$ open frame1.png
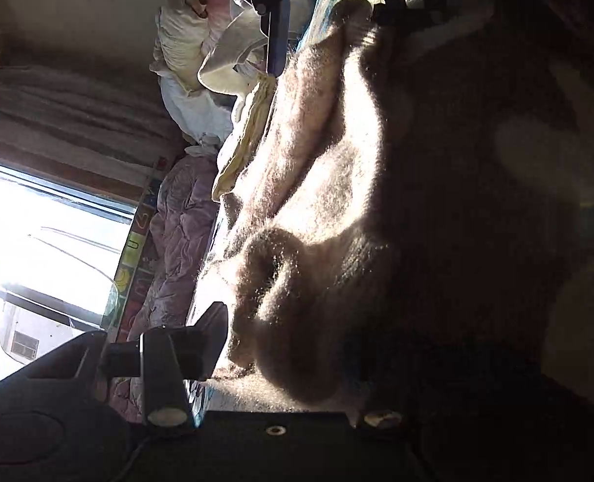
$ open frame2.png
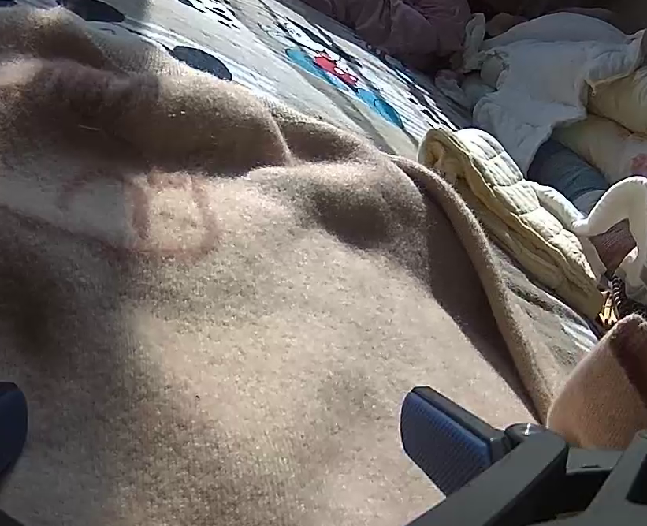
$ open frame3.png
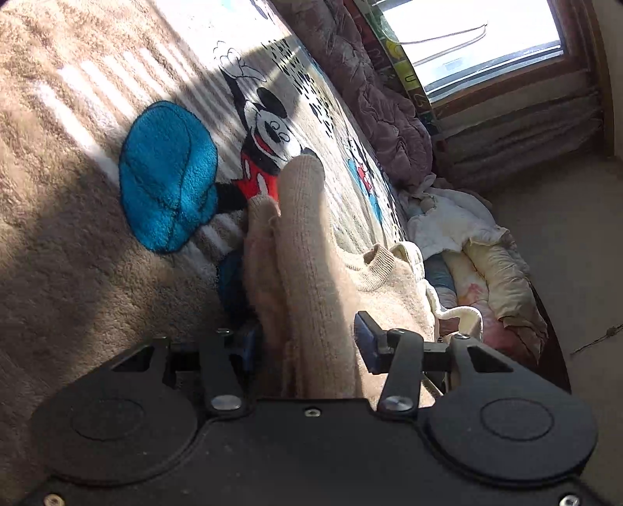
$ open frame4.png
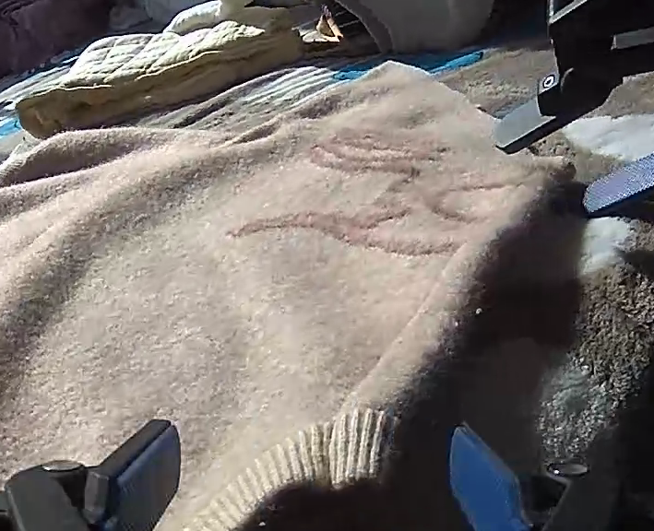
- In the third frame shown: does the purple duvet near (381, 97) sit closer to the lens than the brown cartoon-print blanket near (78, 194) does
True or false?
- False
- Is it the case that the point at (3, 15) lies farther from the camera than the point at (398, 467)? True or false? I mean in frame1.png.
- True
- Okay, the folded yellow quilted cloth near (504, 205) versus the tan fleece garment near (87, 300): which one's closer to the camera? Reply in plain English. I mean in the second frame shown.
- It looks like the tan fleece garment is nearer.
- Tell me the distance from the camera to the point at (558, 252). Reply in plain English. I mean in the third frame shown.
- 4.1 feet from the camera.
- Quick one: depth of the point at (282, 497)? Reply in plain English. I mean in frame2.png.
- 0.5 feet, roughly.
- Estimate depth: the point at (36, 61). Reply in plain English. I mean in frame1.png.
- That's 5.6 feet.
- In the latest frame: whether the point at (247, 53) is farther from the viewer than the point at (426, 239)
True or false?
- True
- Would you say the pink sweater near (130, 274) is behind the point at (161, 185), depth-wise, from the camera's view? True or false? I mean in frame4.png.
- False
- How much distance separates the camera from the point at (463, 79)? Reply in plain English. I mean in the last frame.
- Its depth is about 1.5 feet.
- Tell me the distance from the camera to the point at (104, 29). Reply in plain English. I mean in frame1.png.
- Looks like 5.2 feet.
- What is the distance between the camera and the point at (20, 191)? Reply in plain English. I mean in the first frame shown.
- The depth is 5.5 feet.
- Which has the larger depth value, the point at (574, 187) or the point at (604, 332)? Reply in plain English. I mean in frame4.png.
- The point at (574, 187) is further.
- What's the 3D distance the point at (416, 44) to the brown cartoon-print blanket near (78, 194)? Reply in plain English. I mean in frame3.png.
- 5.5 feet
